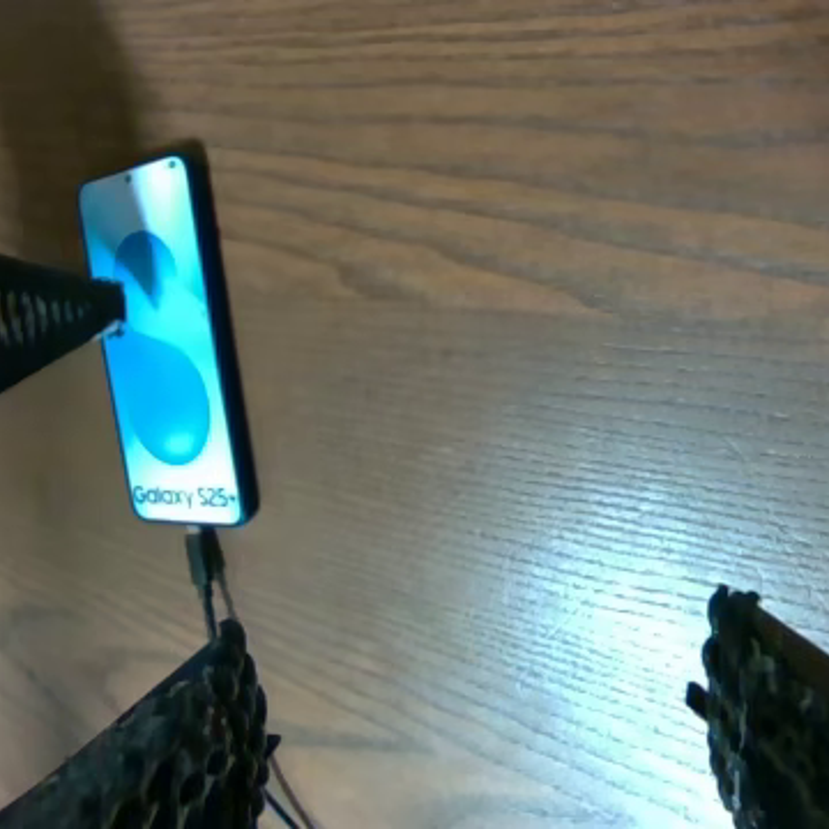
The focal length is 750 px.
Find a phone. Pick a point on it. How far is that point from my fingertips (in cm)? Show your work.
Where the fingertips would meet: at (456, 685), depth: about 9.5 cm
Phone: at (150, 229), depth: about 31.2 cm
Ahead = object depth - fingertip depth = 31.2 - 9.5 = 21.7 cm
Right of the fingertips: about -12.8 cm
Down from the fingertips: about -11.1 cm
Total distance = sqrt(ahead^2 + right^2 + down^2) = sqrt(21.7^2 + (-12.8)^2 + (-11.1)^2) = 27.5 cm
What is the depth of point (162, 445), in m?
0.332
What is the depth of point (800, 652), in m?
0.080
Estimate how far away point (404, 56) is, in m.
0.254
